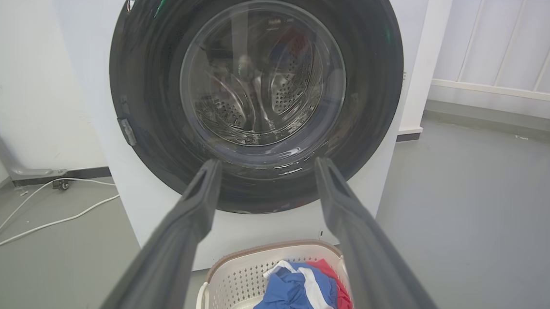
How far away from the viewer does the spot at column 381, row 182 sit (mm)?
600
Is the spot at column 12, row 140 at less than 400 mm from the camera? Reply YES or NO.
NO.
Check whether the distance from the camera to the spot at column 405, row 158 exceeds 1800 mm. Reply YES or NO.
NO.
